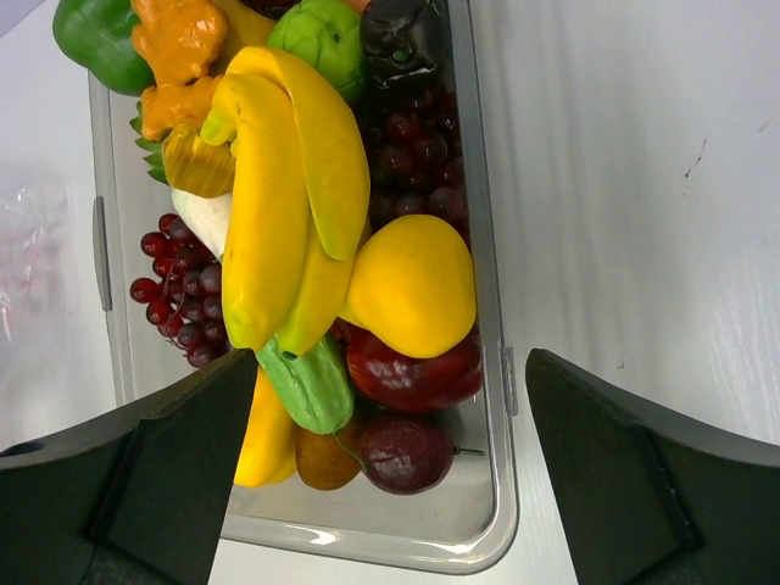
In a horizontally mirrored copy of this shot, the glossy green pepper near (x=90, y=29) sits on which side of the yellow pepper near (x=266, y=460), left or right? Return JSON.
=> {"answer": "right"}
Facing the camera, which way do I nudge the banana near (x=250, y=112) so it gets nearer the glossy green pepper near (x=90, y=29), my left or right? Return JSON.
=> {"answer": "right"}
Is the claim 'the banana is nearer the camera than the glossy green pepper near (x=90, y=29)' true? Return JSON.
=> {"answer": "yes"}
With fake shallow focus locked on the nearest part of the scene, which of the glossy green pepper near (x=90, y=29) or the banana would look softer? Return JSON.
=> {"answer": "the glossy green pepper"}
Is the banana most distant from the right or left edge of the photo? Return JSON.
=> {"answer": "right"}
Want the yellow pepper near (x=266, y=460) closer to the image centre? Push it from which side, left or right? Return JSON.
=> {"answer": "left"}
